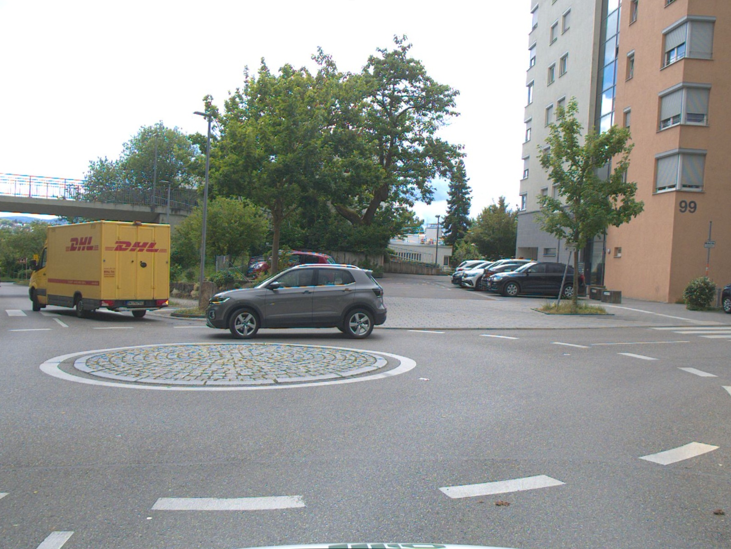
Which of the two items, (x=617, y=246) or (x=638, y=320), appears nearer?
(x=638, y=320)

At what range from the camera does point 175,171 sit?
55.9 m

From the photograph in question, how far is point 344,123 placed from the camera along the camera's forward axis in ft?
92.9

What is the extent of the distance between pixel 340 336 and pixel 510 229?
155ft

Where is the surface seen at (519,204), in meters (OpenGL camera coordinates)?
(13.35, 5.76, -64.26)

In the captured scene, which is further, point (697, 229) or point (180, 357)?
point (697, 229)

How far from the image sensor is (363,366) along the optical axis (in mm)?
11244

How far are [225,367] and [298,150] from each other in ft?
67.3

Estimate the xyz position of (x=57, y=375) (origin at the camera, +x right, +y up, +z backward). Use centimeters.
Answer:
(-422, -132, -1001)

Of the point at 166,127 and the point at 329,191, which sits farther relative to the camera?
the point at 166,127

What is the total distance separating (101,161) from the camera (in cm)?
5510

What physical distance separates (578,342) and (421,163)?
41631mm

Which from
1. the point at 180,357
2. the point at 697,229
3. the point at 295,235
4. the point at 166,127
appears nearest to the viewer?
the point at 180,357

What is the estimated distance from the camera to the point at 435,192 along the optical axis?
54.1 m

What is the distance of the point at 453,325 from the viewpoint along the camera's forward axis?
1940 centimetres

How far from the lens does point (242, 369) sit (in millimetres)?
10538

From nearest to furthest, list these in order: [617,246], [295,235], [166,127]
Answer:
[617,246] → [295,235] → [166,127]

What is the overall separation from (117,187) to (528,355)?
4704 centimetres

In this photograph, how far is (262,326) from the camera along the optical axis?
16.2 m

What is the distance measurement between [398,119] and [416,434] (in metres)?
47.6

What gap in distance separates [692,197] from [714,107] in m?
3.84

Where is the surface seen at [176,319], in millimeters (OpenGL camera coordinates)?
(-5769, -1298, -22369)

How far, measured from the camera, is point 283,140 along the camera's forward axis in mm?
30443
